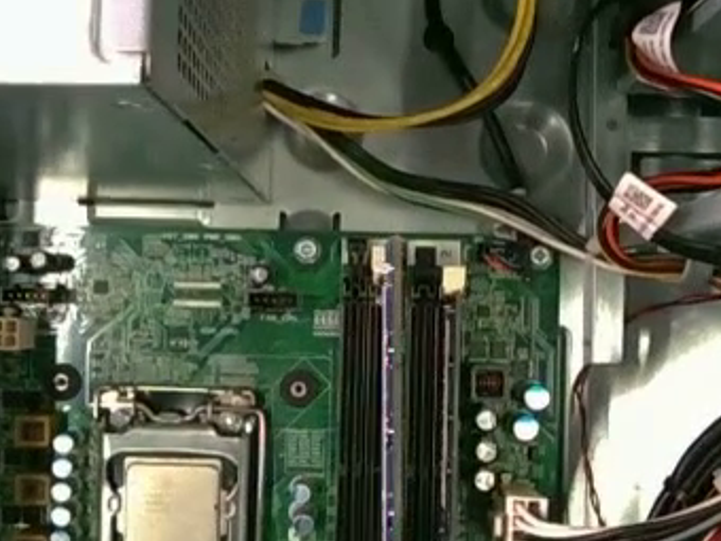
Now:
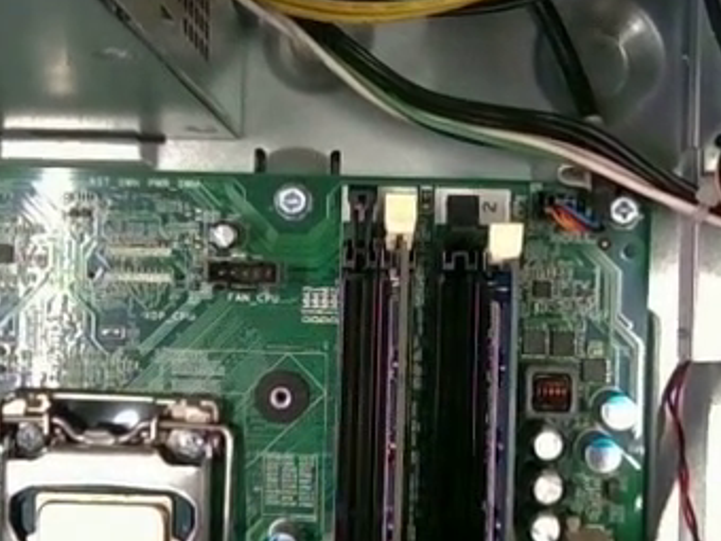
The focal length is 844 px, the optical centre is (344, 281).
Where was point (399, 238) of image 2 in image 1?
[382, 277]
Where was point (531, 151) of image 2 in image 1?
[474, 215]
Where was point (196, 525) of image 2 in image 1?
[238, 480]
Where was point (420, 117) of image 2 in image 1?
[397, 191]
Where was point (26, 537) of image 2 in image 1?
[117, 489]
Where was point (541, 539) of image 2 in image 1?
[482, 486]
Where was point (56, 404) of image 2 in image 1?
[138, 394]
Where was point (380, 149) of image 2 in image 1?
[368, 212]
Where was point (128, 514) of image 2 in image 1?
[190, 472]
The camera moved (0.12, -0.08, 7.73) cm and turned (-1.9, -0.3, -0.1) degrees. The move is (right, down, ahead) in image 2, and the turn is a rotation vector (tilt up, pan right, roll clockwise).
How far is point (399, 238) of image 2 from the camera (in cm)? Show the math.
Same point in image 1: (382, 277)
Lens distortion: small
Without the rotation = (382, 277) rotated by (1.9, 0.3, 0.1) degrees = (386, 249)
Disparity in x = 386 - 399 = -13 px
Pixels from centre = 386 - 344 = 42 px
Depth = (focal length * move right - pixels from centre * move ahead) / disparity = (844 * 0.12 - 42 * 7.73) / (-13) = (101.28 - 324.66) / (-13) = -223.38 / (-13) = 17.2 cm
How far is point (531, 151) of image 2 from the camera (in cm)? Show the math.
Same point in image 1: (474, 215)
Lens distortion: small
Without the rotation = (474, 215) rotated by (1.9, 0.3, 0.1) degrees = (479, 187)
Disparity in x = 479 - 531 = -52 px
Pixels from centre = 479 - 344 = 135 px
Depth = (focal length * move right - pixels from centre * move ahead) / disparity = (844 * 0.12 - 135 * 7.73) / (-52) = (101.28 - 1043.55) / (-52) = -942.27 / (-52) = 18.1 cm
